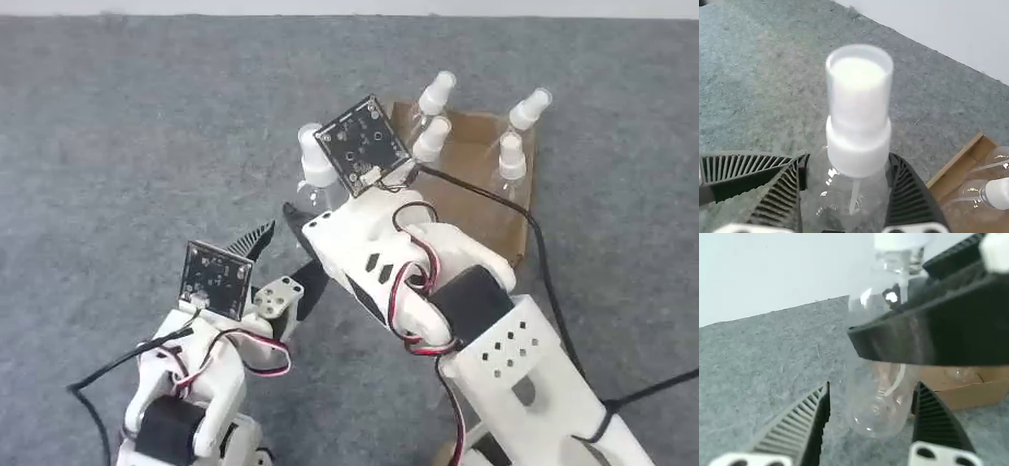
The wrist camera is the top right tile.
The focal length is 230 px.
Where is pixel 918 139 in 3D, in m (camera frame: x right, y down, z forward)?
(0.110, 0.039, 0.391)

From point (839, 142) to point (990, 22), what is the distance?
1.589 ft

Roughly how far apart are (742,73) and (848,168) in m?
0.431

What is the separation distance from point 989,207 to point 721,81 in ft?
1.553

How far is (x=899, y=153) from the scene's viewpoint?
373 millimetres

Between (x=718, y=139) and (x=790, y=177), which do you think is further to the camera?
(x=718, y=139)

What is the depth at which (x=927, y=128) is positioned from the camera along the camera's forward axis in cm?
40.5

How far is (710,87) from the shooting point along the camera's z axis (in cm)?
43.3

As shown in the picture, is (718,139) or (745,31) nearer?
(718,139)

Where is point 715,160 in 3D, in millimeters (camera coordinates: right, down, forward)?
(-87, 28, 145)

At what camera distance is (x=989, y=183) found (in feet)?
0.693

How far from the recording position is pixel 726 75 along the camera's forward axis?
0.453 metres

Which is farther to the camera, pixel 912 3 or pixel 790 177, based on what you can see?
pixel 912 3

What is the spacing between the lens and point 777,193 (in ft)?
0.307

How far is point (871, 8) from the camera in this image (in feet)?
1.960

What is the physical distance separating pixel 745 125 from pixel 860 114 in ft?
1.173

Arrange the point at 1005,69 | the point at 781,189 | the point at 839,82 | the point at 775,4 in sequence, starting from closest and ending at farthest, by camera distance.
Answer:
the point at 839,82 < the point at 781,189 < the point at 1005,69 < the point at 775,4

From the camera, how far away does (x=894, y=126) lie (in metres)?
0.404

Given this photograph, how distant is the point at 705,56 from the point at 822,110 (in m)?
0.287

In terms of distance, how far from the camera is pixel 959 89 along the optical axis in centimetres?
46.9

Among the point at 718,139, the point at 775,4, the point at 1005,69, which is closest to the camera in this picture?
the point at 718,139

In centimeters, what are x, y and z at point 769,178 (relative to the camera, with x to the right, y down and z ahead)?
(-6.1, 4.4, 16.5)

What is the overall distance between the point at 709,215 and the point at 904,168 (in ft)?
0.986
